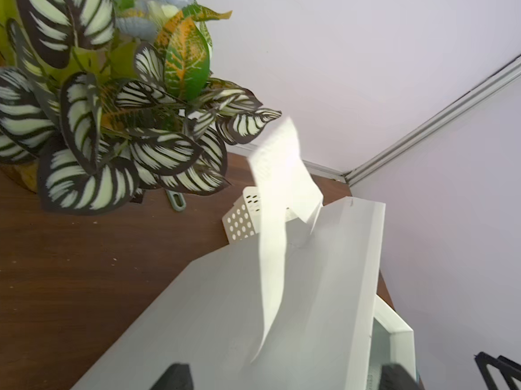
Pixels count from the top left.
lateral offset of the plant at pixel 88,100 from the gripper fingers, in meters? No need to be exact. Looks like 0.13 m left.
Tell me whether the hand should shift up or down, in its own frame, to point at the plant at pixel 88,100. Shift up.
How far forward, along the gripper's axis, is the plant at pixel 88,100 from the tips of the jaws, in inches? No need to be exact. Looks like 5 in.
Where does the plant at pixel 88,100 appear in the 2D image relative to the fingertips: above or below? The plant at pixel 88,100 appears above the fingertips in the 2D image.
